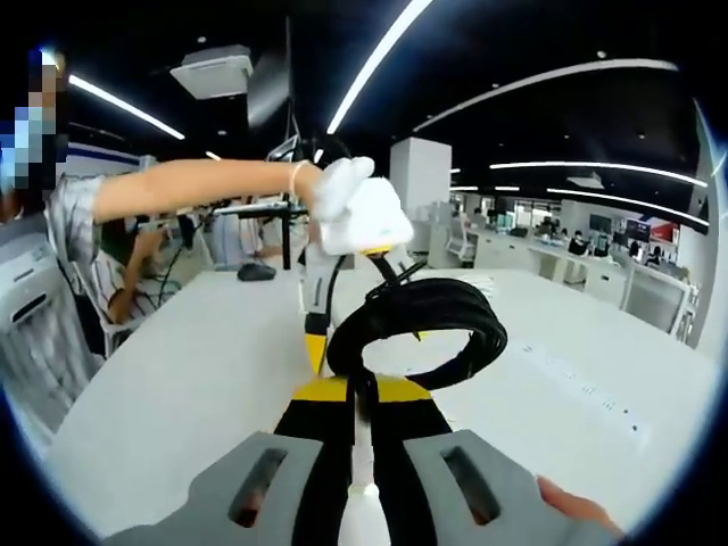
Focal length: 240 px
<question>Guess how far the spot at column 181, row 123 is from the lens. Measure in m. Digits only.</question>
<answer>2.89</answer>
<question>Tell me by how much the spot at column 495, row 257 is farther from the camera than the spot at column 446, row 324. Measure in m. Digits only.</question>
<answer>2.49</answer>
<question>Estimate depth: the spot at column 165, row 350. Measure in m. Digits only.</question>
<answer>0.24</answer>
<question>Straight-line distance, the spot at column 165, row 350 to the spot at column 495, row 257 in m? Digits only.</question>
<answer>3.02</answer>
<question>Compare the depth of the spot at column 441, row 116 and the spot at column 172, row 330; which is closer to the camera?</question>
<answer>spot at column 172, row 330</answer>
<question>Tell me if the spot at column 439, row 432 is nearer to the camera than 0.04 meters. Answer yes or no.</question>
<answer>No</answer>
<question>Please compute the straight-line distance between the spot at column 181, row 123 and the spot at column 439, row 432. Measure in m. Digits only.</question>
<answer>5.26</answer>
